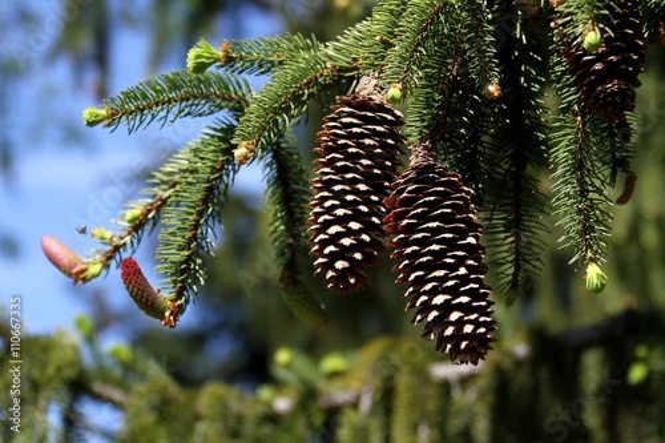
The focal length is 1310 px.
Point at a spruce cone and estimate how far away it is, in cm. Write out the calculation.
Position in the image: (440, 256)
Endpoints: (414, 147), (467, 362)
Size in the image = √((467 − 414)² + (362 − 147)²) = 221 px
Real size ≈ 11.5 cm
Distance from the camera = focal length × real size ÷ size in the image = 1310 × 11.5 ÷ 221 = 68.2 cm
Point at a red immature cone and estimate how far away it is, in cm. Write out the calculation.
Position in the image: (144, 293)
Endpoints: (123, 261), (170, 326)
Size in the image = √((170 − 123)² + (326 − 261)²) = 80 px
Real size ≈ 4.4 cm
Distance from the camera = focal length × real size ÷ size in the image = 1310 × 4.4 ÷ 80 = 72.1 cm
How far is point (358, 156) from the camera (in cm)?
70.4
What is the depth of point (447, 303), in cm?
67.3
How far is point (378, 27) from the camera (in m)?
0.751
